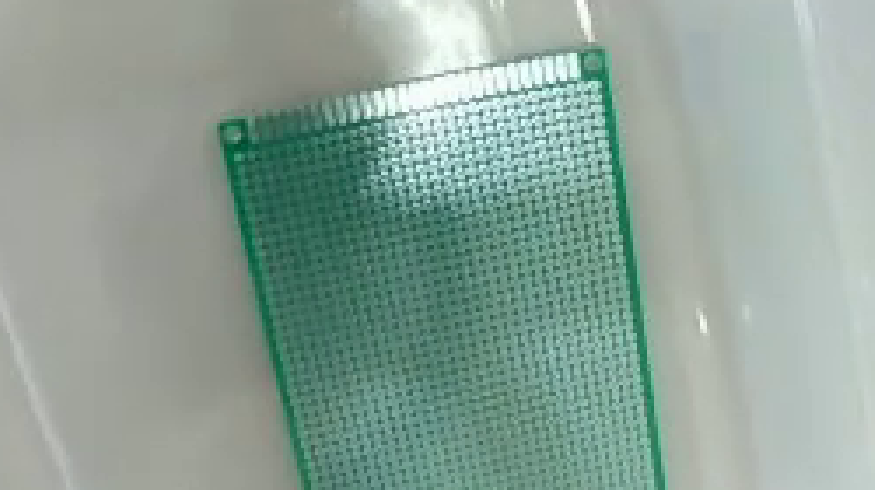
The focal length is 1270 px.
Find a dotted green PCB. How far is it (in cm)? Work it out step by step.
Location: (446, 344)
Endpoints: (278, 381), (640, 300)
Size in the image = √((640 - 278)² + (381 - 300)²) = 371 px
Real size ≈ 8.1 cm
Depth = focal length · real size / size in the image = 1270 · 8.1 / 371 = 27.7 cm
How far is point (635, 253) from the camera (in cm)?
27.6
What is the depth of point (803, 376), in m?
0.255
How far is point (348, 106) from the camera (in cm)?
25.6
